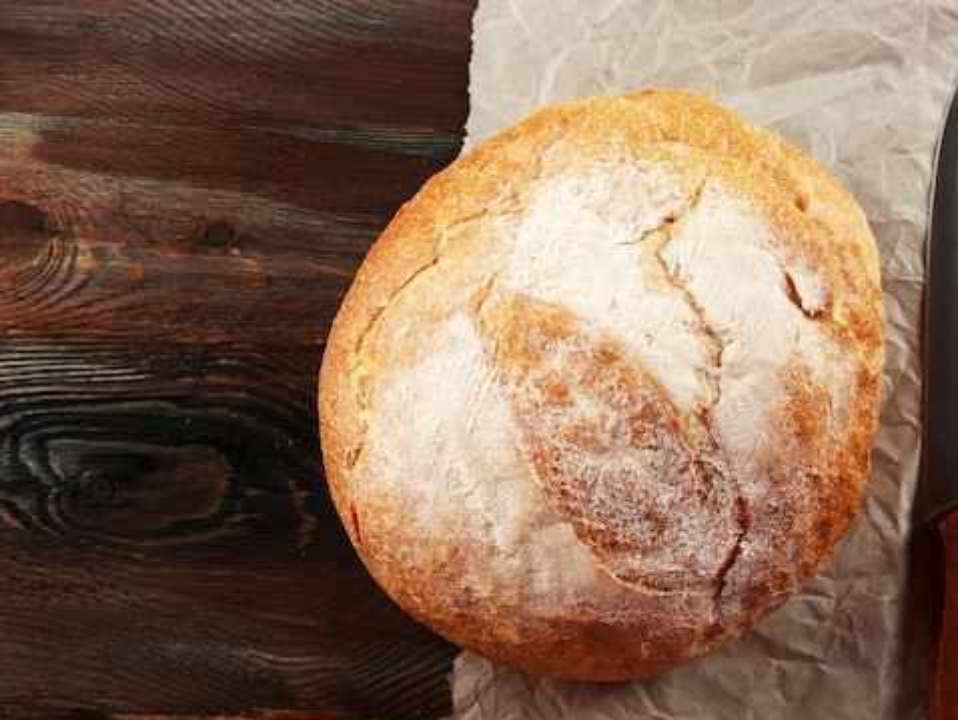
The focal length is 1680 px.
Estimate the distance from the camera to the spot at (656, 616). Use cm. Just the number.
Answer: 58.6
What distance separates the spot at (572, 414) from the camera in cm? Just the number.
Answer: 57.2
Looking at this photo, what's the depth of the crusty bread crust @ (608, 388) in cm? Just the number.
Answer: 57.1
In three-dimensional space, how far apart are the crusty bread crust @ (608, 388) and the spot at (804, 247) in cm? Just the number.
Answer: 8.8
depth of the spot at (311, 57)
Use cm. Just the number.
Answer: 72.1
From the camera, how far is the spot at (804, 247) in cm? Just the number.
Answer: 58.8
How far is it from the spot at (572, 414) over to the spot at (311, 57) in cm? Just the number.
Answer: 23.7
